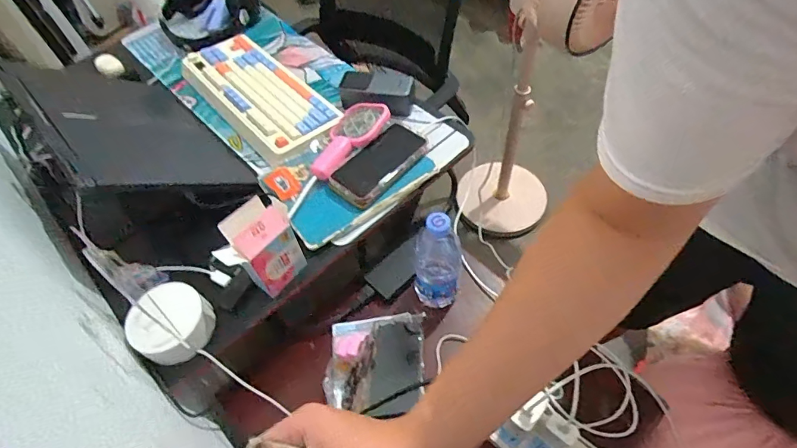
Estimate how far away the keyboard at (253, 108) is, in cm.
81.0
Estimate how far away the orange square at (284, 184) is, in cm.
68.3
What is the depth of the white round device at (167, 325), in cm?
56.7
